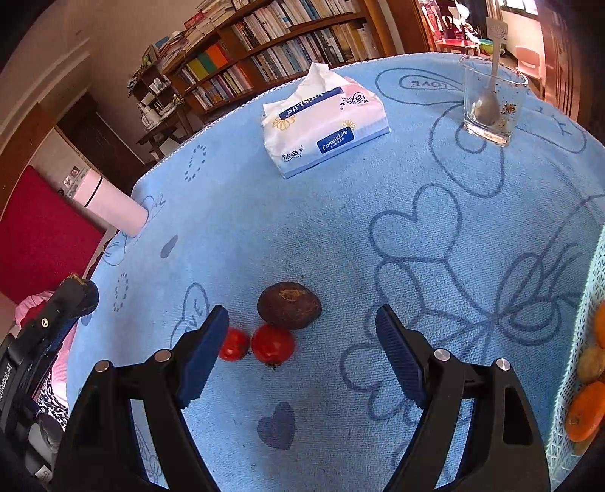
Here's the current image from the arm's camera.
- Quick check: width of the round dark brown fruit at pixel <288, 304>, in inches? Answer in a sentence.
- The true width of the round dark brown fruit at pixel <288, 304> is 1.6 inches.
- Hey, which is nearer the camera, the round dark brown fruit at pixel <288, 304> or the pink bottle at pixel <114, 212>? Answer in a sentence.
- Comparing the round dark brown fruit at pixel <288, 304> and the pink bottle at pixel <114, 212>, the smaller distance from the camera belongs to the round dark brown fruit.
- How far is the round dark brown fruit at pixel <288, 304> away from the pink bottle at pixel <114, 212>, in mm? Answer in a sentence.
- The round dark brown fruit at pixel <288, 304> and the pink bottle at pixel <114, 212> are 384 millimeters apart.
